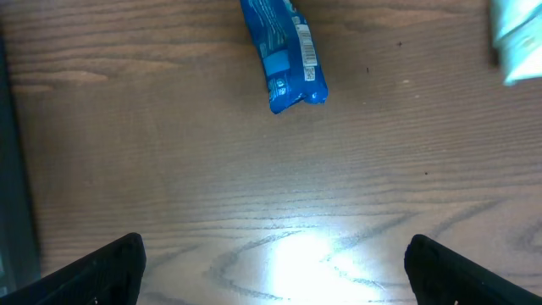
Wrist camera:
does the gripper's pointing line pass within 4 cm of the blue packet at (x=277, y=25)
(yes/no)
no

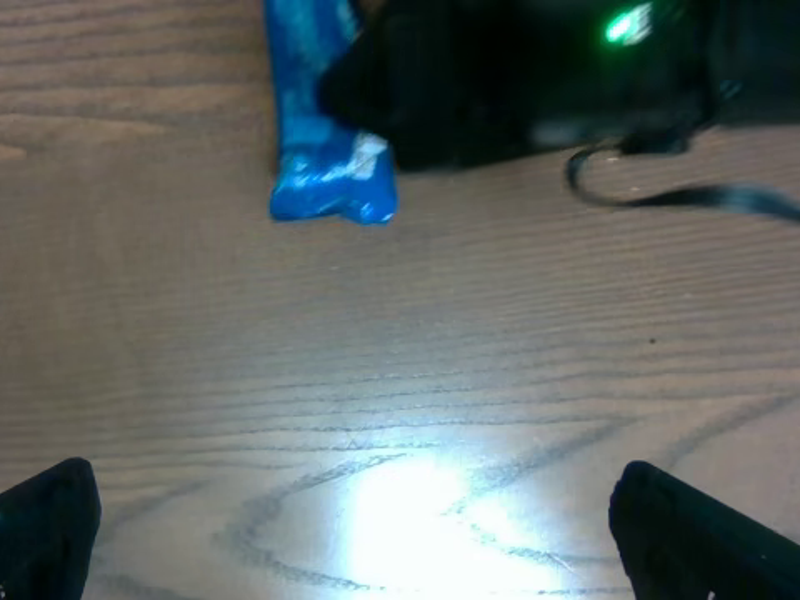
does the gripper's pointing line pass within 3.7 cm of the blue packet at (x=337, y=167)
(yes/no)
yes

